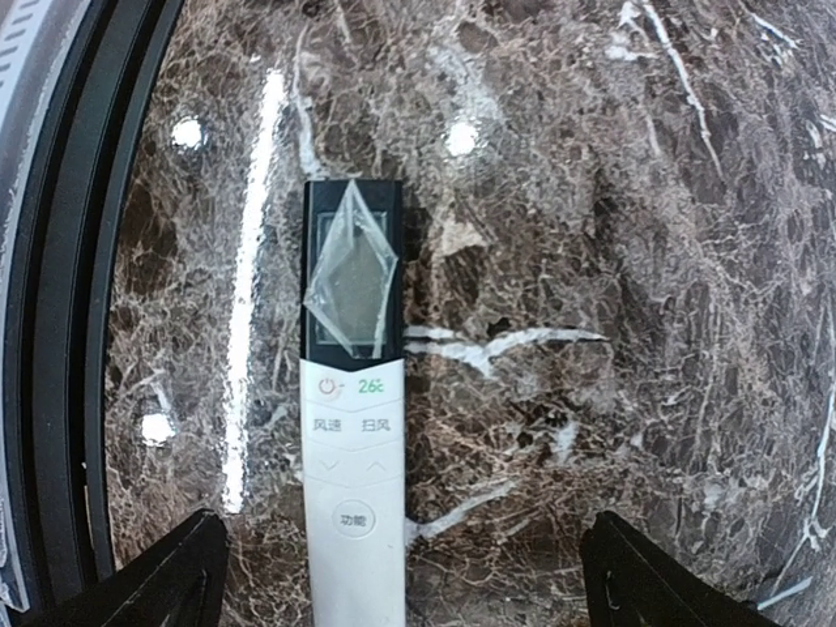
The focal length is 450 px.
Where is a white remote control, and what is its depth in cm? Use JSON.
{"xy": [353, 392], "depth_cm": 11.9}
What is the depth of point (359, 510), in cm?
11.8
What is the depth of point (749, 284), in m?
0.154
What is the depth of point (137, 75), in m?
0.146
